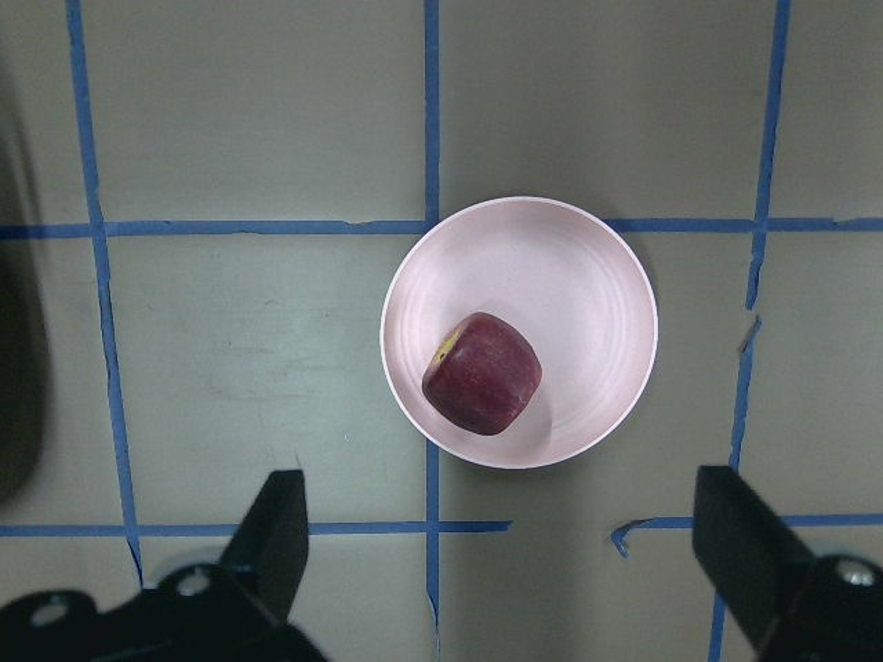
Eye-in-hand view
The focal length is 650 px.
### left or right to line up w/ the bowl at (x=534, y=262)?
Right

### If the jaws kept going straight ahead, would they pass within 2 cm of the apple? Write 1 for yes and 0 for no.
0

### How far is the bowl displaced vertically from the end effector's aim, in the end effector frame?
Up by 2.1 cm

